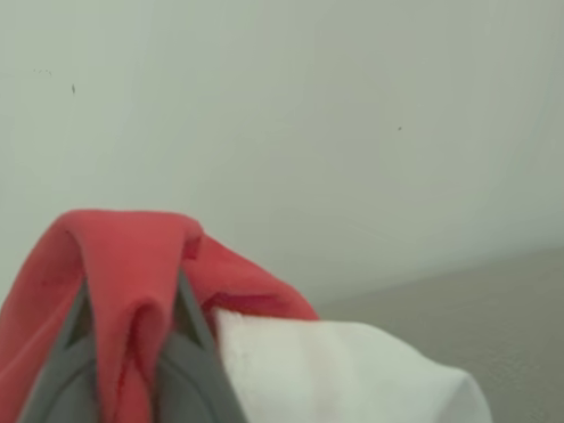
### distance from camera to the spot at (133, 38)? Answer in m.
It's 0.590 meters away.

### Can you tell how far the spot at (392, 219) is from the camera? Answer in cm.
About 98.7 centimeters from the camera.

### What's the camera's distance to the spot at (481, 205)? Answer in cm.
The camera is 115.9 centimeters from the spot at (481, 205).

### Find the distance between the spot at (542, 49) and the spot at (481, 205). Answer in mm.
That's roughly 289 millimeters.

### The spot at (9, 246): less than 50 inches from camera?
yes

